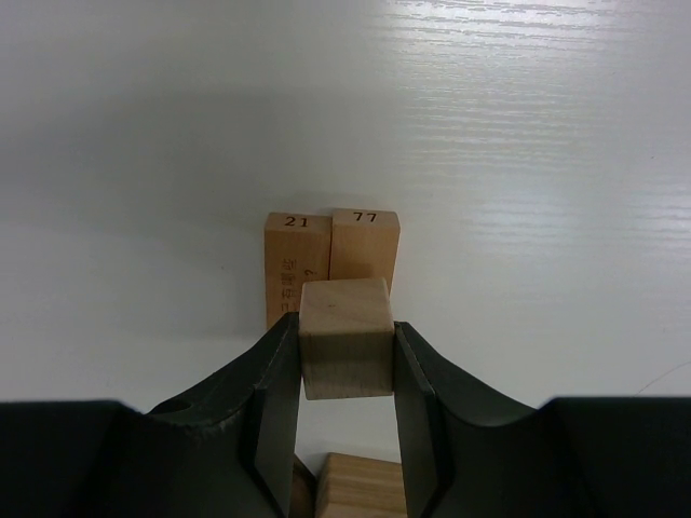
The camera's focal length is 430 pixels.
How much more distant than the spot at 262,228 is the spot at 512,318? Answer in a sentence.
The depth of the spot at 512,318 exceeds that of the spot at 262,228 by 1 inch.
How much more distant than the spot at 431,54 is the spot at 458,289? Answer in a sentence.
The depth of the spot at 458,289 exceeds that of the spot at 431,54 by 2 inches.
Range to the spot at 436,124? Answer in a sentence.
The depth of the spot at 436,124 is 6 inches.
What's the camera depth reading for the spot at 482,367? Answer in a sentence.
Relative to the camera, the spot at 482,367 sits at a depth of 8 inches.
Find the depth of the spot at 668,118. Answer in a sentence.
Looking through the camera, the spot at 668,118 is about 6 inches away.
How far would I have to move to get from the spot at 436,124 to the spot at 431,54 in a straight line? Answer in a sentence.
The actual distance between the spot at 436,124 and the spot at 431,54 is close to 1 inch.
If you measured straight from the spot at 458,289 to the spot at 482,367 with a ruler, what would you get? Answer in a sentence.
The distance separating the spot at 458,289 and the spot at 482,367 is roughly 2 inches.
